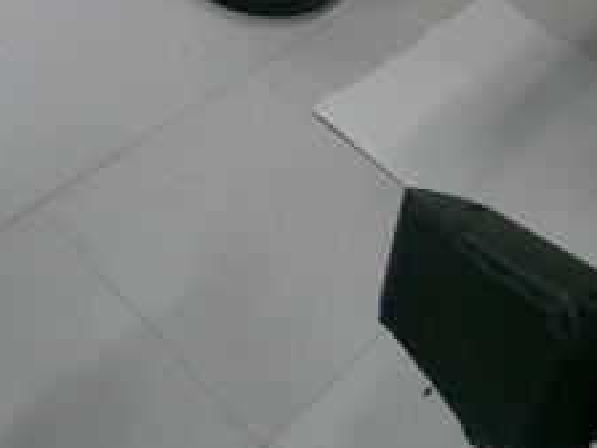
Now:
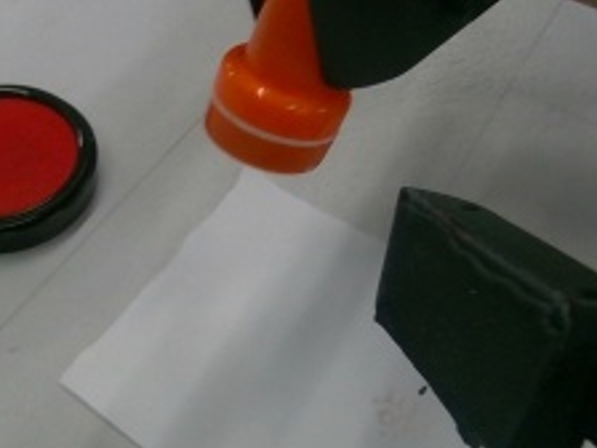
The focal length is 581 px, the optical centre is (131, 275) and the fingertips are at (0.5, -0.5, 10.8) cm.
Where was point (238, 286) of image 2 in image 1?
[471, 72]
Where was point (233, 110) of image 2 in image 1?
out of view
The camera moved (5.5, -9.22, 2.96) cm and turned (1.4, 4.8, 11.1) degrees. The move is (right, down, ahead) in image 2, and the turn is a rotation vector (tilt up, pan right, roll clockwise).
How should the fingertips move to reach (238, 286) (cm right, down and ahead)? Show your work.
Match in image 1: (471, 72)
Lens distortion: small
With the camera's turn undone = (471, 72) rotated by (-1.4, -4.8, -11.1) degrees = (365, 42)
Shift in y = 42 - 286 = -244 px
Pixels from centre = 42 - 275 = -233 px
Depth = (focal length * move down - pixels from centre * move ahead) / shift = (581 * (-9.22) - (-233) * 2.96) / (-244) = (-5356.82 - (-689.68)) / (-244) = -4667.14 / (-244) = 19.1 cm
Right of the camera = (x - centre x) * depth / focal length = (238 - 131) * 19.1 / 581 = 3.5 cm
Down from the camera = (y - centre y) * depth / focal length = (286 - 275) * 19.1 / 581 = 0.4 cm
From the fingertips = (right, down, depth) - fingertips = (3.5, 0.4, 19.1) - (0.5, -0.5, 10.8) = (3.0, 0.9, 8.3) cm
Is that point where the fingertips would close? no
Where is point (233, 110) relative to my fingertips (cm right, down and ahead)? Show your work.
Match in image 1: out of view, so can't triangulate
Depth: about 10.8 cm
Right of the camera = (x - centre x) * depth / focal length = (233 - 131) * 10.8 / 581 = 1.9 cm
Down from the camera = (y - centre y) * depth / focal length = (110 - 275) * 10.8 / 581 = -3.1 cm
From the fingertips = (right, down, depth) - fingertips = (1.9, -3.1, 10.8) - (0.5, -0.5, 10.8) = (1.4, -2.6, 0.0) cm
Is that point where the fingertips would close? no
